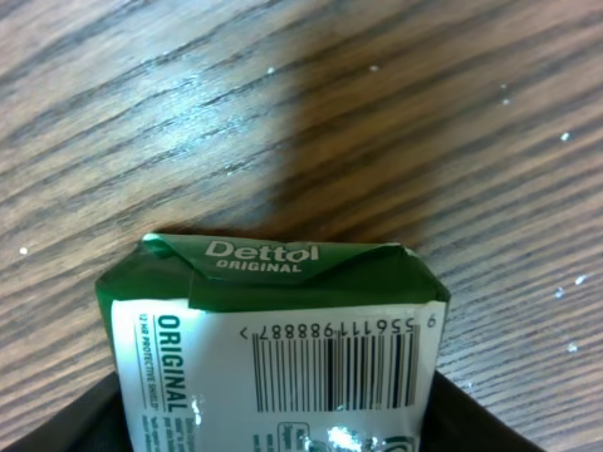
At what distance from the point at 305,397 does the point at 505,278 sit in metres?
0.051

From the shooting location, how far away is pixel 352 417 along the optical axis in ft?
0.223

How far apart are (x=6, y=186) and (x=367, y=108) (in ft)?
0.239

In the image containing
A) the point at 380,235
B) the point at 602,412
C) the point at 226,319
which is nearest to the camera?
the point at 226,319

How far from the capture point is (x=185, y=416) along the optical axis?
0.218 feet

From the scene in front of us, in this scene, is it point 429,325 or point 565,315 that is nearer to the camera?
point 429,325

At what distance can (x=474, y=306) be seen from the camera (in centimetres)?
9.2

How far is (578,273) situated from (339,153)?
5.7 centimetres

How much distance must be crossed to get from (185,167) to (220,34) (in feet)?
0.082

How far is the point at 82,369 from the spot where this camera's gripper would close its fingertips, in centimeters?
4.6

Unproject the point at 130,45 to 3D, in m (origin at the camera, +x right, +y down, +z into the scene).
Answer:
(-0.030, -0.032, 0.069)

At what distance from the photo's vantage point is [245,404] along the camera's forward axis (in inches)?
2.60

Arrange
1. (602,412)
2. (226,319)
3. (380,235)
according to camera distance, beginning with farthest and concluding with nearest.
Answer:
(602,412) → (380,235) → (226,319)

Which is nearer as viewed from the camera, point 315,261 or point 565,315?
point 315,261

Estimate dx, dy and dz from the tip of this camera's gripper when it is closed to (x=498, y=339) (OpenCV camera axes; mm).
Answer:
(52, -9, 1)

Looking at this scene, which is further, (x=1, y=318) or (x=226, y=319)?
(x=1, y=318)

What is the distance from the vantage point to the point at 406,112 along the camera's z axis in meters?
0.076

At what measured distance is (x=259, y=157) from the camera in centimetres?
7.8

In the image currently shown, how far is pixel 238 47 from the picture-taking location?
70 mm

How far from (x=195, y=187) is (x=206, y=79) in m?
0.021

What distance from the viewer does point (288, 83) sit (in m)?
0.073

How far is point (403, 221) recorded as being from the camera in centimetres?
8.4

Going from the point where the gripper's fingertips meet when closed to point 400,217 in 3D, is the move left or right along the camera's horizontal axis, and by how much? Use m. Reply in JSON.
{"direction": "right", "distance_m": 0.027}

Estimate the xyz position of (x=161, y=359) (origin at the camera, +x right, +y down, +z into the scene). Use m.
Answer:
(-0.022, 0.021, 0.063)

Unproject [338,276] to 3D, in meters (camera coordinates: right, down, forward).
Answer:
(0.006, 0.009, 0.070)

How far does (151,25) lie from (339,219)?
0.050 metres
